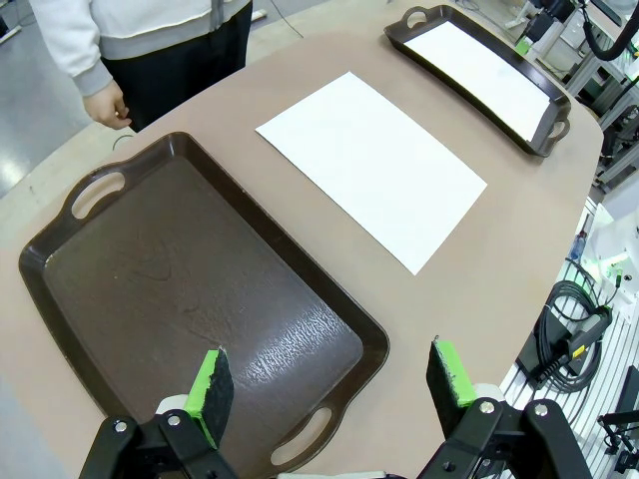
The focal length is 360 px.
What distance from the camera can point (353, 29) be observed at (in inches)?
24.46

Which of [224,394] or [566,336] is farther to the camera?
[566,336]

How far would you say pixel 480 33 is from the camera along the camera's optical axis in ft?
2.244

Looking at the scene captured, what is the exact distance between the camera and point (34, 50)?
1.537 metres

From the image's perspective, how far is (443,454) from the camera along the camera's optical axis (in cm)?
7.4

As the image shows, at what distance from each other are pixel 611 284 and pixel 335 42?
79.4cm

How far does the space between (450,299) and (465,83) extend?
16.93 inches

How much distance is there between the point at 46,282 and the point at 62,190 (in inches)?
49.52

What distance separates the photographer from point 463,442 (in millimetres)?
77

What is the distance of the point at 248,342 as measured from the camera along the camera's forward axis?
37.9 cm

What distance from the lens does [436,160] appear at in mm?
523

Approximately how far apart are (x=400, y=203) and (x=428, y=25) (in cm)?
48.1

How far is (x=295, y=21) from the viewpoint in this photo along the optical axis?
6.236 ft

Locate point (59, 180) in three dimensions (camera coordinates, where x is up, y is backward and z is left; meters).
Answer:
(0.288, -1.306, 1.163)

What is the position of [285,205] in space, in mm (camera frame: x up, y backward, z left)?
(50, -453, 43)

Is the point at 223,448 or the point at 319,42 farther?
the point at 319,42

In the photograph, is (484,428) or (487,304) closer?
(484,428)

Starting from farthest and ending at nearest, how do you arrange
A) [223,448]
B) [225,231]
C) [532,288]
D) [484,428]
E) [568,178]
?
[568,178], [532,288], [225,231], [223,448], [484,428]

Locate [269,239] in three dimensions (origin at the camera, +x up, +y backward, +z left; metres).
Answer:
(0.005, -0.423, 0.059)

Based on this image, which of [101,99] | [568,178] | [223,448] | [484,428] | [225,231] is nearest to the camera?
[484,428]

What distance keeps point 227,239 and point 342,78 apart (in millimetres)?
339

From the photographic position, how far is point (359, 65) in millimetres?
579

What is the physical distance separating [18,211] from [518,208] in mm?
1819
